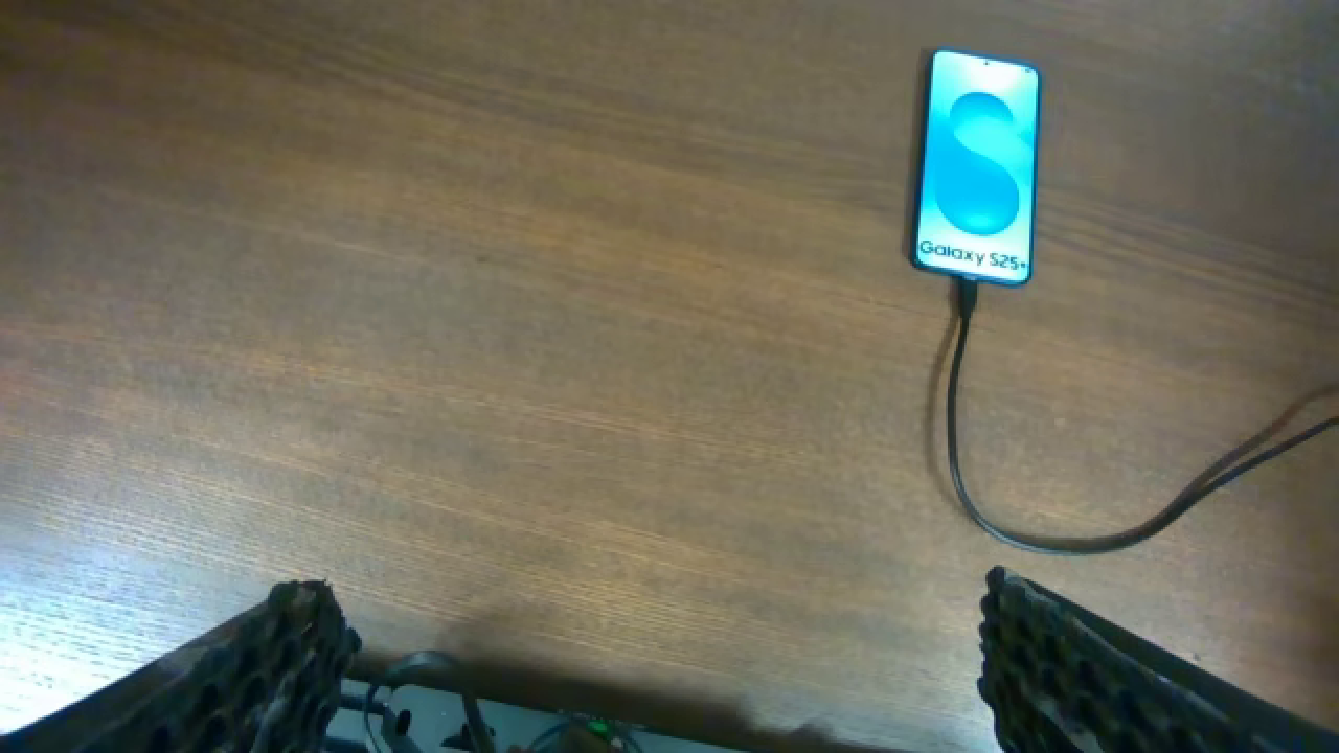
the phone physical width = 7 cm
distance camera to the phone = 44 cm
